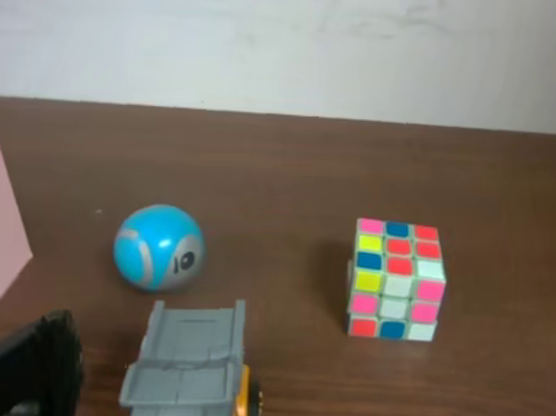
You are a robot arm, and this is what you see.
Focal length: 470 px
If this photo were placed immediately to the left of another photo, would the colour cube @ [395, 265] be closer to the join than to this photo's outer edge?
Yes.
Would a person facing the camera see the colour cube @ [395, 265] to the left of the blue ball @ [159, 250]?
Yes.
